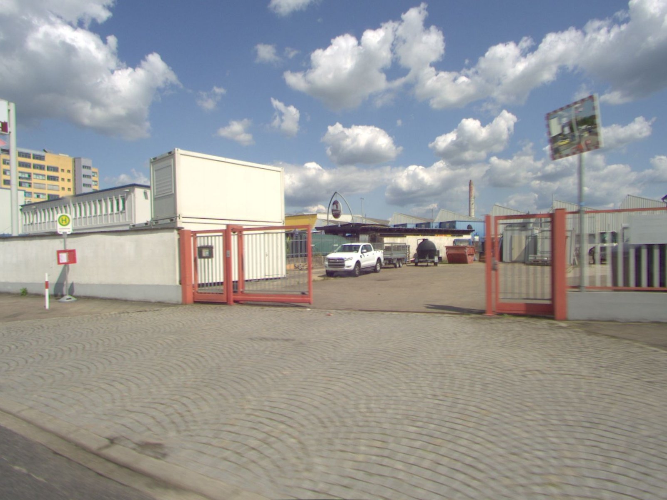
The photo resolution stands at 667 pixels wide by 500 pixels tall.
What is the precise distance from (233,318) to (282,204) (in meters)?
12.8

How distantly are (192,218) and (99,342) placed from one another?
11.1 meters

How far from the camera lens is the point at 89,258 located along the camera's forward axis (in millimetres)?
12854

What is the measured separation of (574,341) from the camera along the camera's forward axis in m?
6.38

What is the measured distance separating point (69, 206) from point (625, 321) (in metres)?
53.2

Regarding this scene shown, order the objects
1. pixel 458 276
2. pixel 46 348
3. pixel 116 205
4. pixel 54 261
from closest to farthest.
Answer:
pixel 46 348 < pixel 54 261 < pixel 458 276 < pixel 116 205

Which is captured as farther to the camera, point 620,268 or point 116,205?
point 116,205

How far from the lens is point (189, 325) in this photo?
27.8ft

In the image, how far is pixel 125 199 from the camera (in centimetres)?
4546

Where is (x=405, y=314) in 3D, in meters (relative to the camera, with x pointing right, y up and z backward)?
(1.60, -1.38, -9.15)

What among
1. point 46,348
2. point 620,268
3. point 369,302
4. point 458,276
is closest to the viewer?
point 46,348

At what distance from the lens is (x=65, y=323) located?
912 cm

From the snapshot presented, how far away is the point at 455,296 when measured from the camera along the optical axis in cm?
1272

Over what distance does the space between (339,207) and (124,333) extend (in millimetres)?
38690

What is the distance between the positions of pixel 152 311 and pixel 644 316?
1073 centimetres

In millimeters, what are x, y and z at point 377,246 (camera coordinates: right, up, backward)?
(3224, 243, -30050)

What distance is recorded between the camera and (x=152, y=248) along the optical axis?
11831mm

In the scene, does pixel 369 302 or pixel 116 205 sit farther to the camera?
pixel 116 205

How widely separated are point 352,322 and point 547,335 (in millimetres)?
3554

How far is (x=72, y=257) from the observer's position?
490 inches

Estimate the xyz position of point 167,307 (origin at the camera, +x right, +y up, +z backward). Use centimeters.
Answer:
(-459, -153, -1112)

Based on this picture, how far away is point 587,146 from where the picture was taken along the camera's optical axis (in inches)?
295
